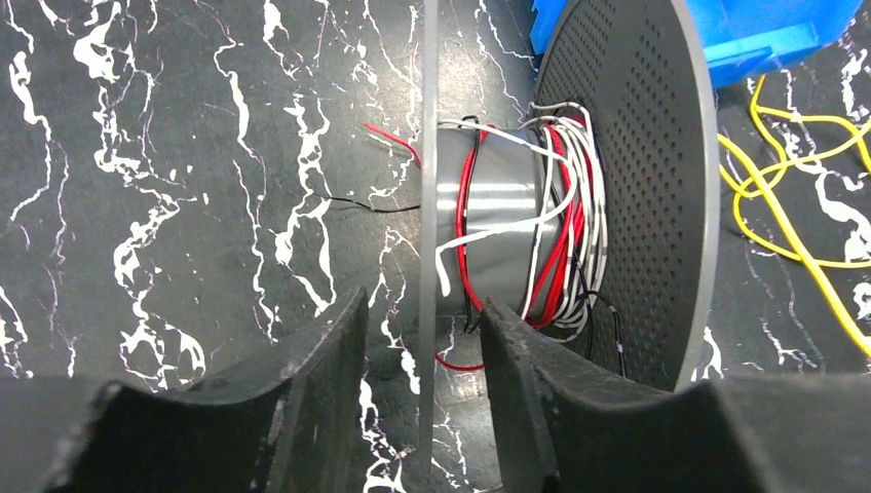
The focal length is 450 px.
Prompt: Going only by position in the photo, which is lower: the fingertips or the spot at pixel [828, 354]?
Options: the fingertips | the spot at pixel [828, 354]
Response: the spot at pixel [828, 354]

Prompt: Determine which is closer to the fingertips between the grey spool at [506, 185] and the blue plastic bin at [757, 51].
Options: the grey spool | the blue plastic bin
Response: the grey spool

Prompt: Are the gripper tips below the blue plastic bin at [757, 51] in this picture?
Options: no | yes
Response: yes

